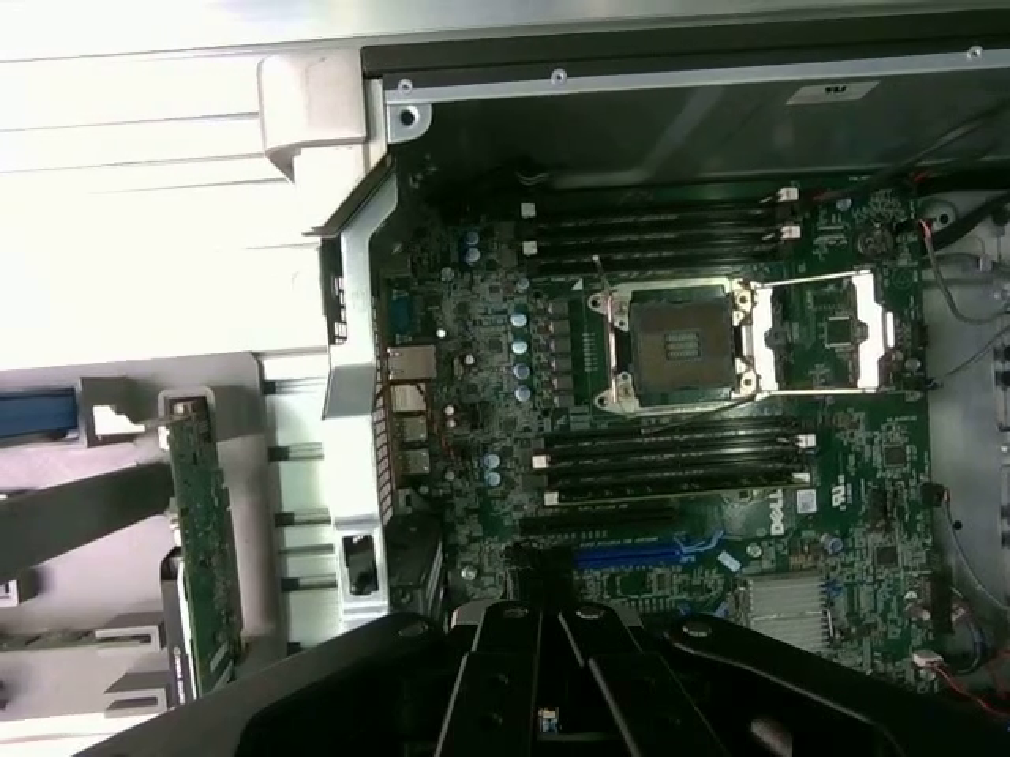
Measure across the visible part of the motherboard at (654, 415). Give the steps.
Physical size ≈ 25.0 cm
Edges: (647, 187), (661, 623)
Size in the image = √((661 − 647)² + (623 − 187)²) = 436 px
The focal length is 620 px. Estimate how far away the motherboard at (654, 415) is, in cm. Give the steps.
Distance from the camera = focal length × physical size ÷ size in the image = 620 × 25.0 ÷ 436 = 35.6 cm
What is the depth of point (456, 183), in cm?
32.3
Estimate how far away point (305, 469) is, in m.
0.37
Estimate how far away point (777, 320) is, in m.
0.35
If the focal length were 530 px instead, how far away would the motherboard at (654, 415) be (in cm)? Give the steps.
Distance from the camera = focal length × physical size ÷ size in the image = 530 × 25.0 ÷ 436 = 30.4 cm
